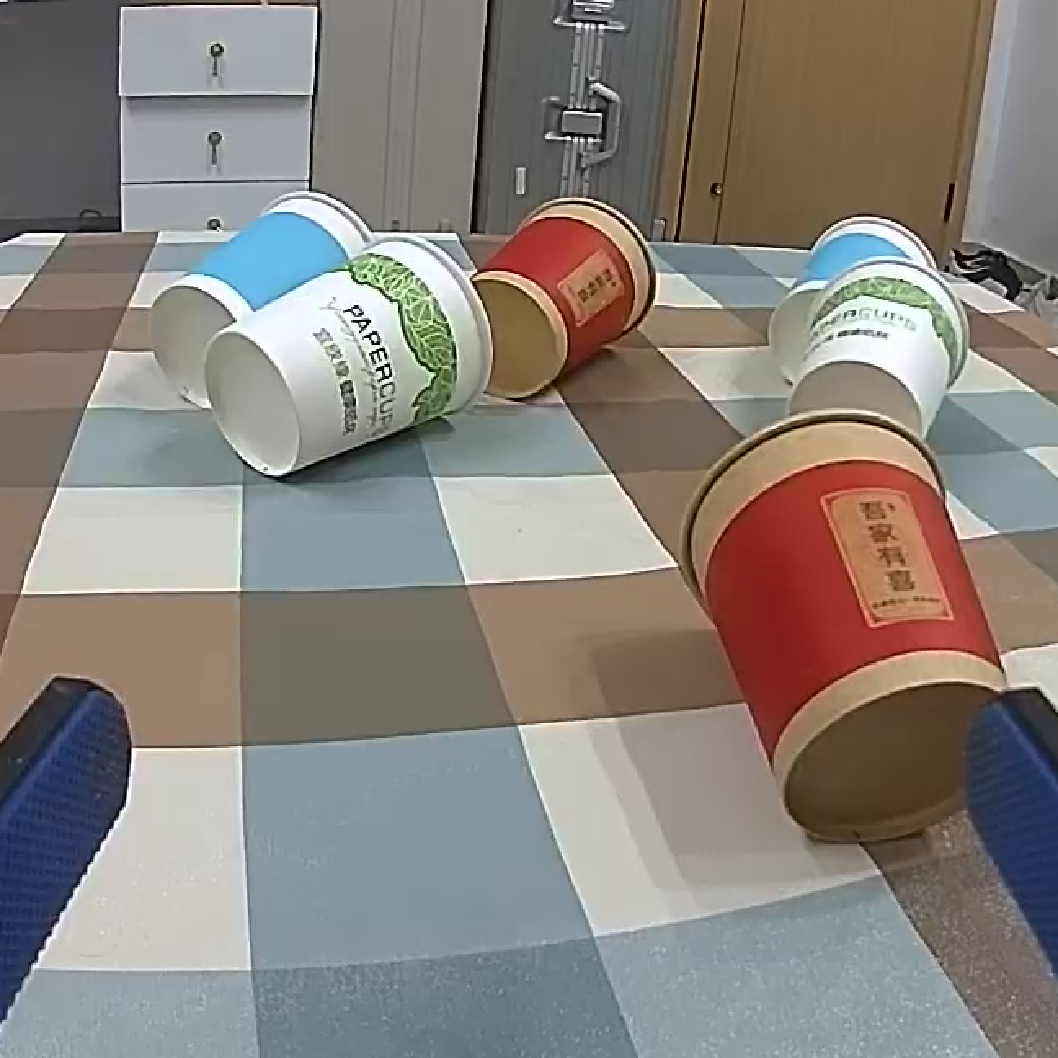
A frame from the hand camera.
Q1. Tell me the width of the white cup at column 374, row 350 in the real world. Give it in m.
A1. Best guess: 0.059 m.

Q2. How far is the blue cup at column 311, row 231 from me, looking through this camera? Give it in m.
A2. I'd say 0.400 m.

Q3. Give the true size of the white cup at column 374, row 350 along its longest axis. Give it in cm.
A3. My estimate is 10.2 cm.

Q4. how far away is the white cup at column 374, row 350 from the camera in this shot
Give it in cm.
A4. The white cup at column 374, row 350 sits about 33.2 cm away.

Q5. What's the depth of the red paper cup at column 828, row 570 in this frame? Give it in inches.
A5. It's roughly 8.1 in from the lens.

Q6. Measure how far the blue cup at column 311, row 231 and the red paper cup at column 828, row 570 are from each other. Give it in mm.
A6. Around 270 mm, point to point.

